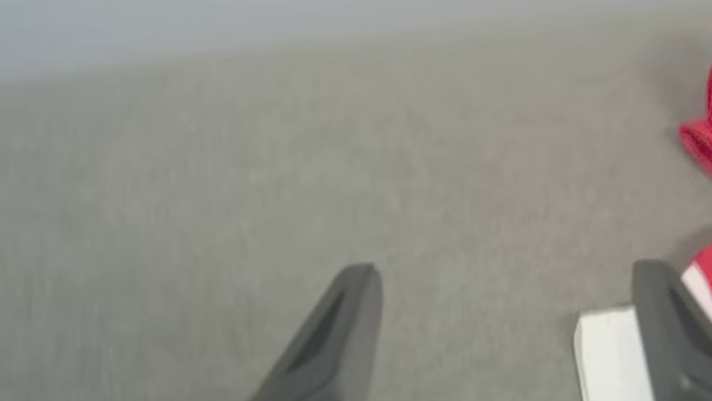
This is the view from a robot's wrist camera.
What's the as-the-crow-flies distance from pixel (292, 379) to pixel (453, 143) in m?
roughly 0.246 metres
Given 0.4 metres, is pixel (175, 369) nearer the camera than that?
yes
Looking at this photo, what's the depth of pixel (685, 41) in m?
roughly 0.363 metres
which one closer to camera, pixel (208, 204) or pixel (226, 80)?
pixel (208, 204)
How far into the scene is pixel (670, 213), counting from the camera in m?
roughly 0.287 metres
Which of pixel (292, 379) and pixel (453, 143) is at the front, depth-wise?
pixel (292, 379)
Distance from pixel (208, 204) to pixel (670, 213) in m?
roughly 0.214 metres
